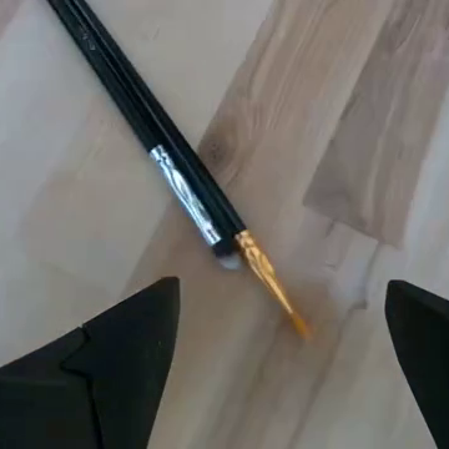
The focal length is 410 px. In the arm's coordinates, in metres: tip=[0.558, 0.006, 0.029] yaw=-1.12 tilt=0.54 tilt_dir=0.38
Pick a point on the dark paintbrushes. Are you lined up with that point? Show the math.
Dark paintbrushes: pixel (160, 155)
Where the gripper would land: (271, 296)
Offset right in the image ≈ -0.041 m
Offset up in the image ≈ 0.051 m
Image right, in the arm's axes = (cos(yaw), sin(yaw)) = (cos(-1.12), sin(-1.12)) = (0.436, -0.900)
Image up, in the arm's axes = (-sin(yaw), cos(yaw)) = (0.900, 0.436)
Move = offset right × image right + offset up × image up = -0.041 × (0.436, -0.900) + 0.051 × (0.900, 0.436) = (0.028, 0.059) m
New position = tip + move = (0.558, 0.006) + (0.028, 0.059) = (0.586, 0.065) m
Length of the move = √(0.028² + 0.059²) = 0.065 m
Lined up (within 0.02 m)? 0.065 ≥ 0.02, so no
